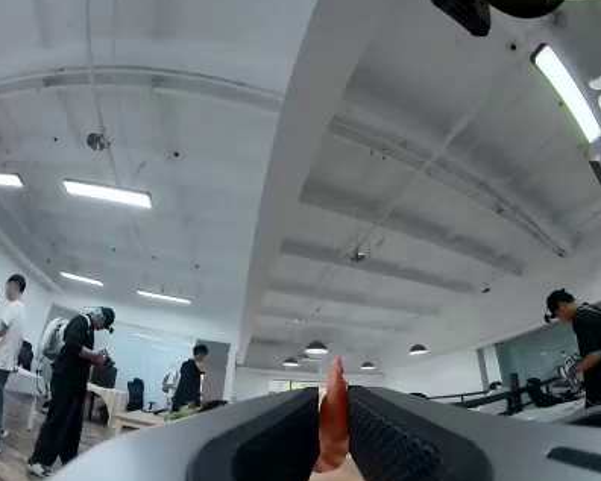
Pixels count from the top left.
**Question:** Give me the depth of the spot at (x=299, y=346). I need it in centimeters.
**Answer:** about 747.5 centimeters

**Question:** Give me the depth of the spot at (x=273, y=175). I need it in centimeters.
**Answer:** about 120.2 centimeters

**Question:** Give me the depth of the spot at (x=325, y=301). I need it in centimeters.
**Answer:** about 580.8 centimeters

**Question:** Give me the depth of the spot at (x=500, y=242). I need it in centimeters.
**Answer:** about 357.6 centimeters

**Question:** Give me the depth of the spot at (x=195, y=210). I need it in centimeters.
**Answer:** about 368.6 centimeters

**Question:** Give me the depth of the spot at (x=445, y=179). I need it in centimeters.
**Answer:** about 241.3 centimeters

